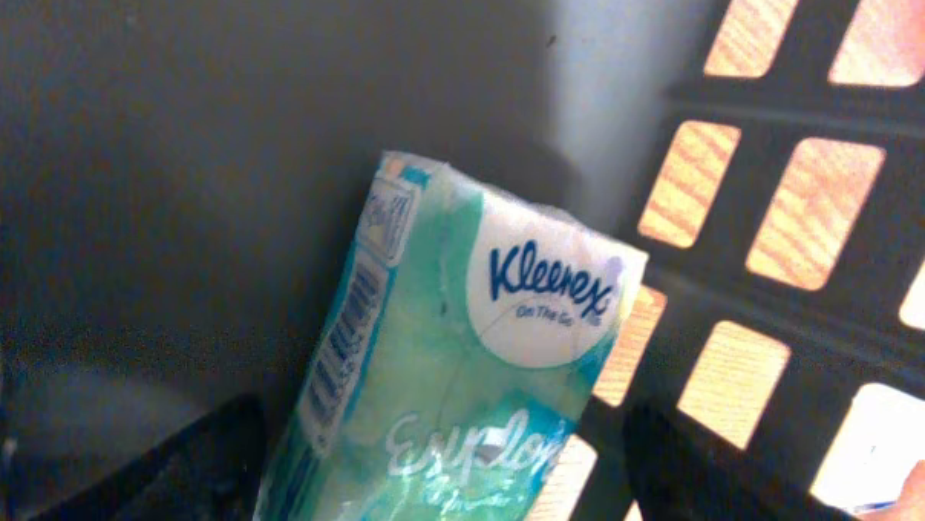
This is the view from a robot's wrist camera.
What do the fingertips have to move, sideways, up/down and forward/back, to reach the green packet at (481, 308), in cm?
right 0.8; up 2.9; back 0.5
